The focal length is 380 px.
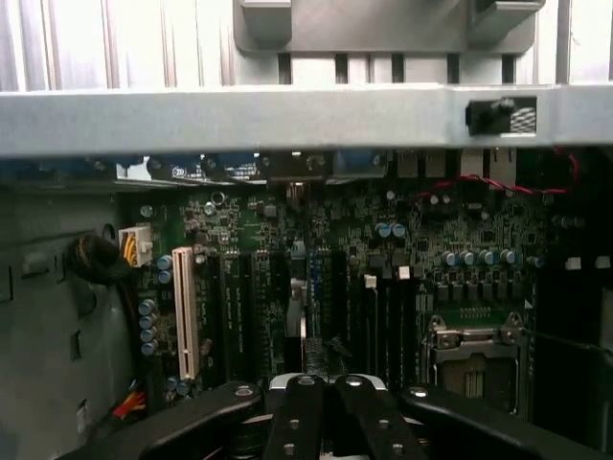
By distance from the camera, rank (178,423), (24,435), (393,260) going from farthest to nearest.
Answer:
(393,260) → (24,435) → (178,423)

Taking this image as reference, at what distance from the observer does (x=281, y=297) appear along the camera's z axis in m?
0.257

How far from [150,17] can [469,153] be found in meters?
0.226

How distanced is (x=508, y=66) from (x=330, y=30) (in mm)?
129

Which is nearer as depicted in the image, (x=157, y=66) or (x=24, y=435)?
(x=24, y=435)

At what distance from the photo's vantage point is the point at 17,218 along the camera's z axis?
0.156 metres

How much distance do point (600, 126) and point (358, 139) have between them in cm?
6.6

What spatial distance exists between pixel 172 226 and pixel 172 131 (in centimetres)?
16.3

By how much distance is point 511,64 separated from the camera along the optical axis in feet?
0.874

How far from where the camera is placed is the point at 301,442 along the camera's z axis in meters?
0.077

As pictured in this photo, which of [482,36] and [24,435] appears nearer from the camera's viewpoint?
[24,435]

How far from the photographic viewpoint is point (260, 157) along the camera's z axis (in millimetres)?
138

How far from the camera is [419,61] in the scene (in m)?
0.263

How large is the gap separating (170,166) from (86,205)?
0.098 metres

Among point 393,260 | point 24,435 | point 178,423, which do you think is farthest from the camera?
point 393,260

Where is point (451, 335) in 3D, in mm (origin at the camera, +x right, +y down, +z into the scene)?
(100, 70, 258)

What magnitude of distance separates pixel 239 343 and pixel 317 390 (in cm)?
16.4

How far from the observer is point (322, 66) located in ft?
0.853

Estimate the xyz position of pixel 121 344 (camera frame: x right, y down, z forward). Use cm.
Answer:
(-12.0, 7.2, 24.3)

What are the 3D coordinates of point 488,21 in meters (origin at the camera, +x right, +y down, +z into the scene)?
(0.116, -0.134, 0.235)

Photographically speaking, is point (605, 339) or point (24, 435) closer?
point (24, 435)

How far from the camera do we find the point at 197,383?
0.259 m

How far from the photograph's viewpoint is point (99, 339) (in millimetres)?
218
